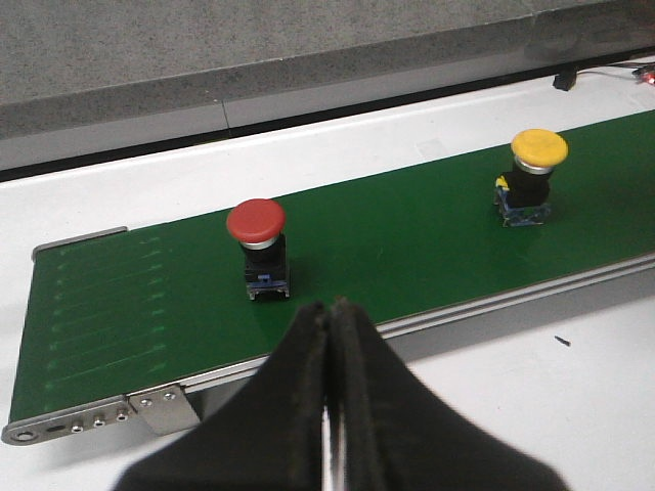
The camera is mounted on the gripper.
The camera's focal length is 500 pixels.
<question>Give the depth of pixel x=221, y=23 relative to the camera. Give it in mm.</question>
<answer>604 millimeters from the camera.</answer>
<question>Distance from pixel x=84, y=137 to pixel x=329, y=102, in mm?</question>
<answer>They're about 286 millimeters apart.</answer>
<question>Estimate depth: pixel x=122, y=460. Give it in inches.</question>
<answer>It's about 14.6 inches away.</answer>
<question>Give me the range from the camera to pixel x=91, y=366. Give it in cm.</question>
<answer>That's 34.6 centimeters.</answer>
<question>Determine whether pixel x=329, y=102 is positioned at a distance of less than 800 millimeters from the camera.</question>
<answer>yes</answer>
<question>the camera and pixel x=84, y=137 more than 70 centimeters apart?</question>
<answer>no</answer>
